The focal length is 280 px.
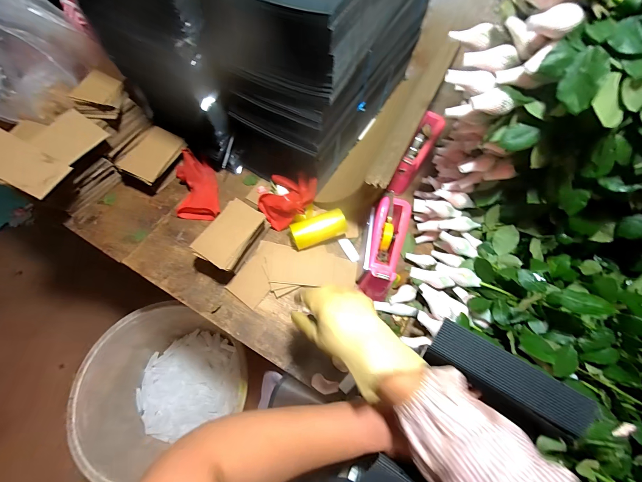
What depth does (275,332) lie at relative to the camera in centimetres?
56.4

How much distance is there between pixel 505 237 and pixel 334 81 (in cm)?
43.8

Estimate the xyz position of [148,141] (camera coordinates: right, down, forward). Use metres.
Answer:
(-0.401, -0.230, 0.640)

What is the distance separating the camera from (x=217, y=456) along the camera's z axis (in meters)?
0.27

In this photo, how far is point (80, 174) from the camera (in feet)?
1.96

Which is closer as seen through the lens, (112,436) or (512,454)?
(512,454)

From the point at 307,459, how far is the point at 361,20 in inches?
23.30

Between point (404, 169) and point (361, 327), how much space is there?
43.0cm

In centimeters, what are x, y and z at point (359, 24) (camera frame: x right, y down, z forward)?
(5.7, -32.2, 41.1)

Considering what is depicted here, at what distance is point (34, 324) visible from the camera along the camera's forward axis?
1387mm

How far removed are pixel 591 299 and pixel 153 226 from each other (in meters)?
0.82

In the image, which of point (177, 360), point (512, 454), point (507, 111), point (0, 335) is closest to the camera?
point (512, 454)

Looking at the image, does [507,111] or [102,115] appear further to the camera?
[102,115]

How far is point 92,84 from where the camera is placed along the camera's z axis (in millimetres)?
562

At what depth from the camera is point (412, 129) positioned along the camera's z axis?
21.76 inches

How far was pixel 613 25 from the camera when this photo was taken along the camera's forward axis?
1.080 ft

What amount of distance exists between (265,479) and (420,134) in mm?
708

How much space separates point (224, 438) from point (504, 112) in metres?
0.55

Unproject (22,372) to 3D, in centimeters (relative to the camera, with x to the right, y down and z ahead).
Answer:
(-140.2, 61.7, 129.1)

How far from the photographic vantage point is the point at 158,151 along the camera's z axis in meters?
0.65

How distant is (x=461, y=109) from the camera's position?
43.1 centimetres

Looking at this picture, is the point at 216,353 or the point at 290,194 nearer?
the point at 290,194

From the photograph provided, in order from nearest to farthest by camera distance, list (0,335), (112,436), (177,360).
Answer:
(112,436)
(177,360)
(0,335)
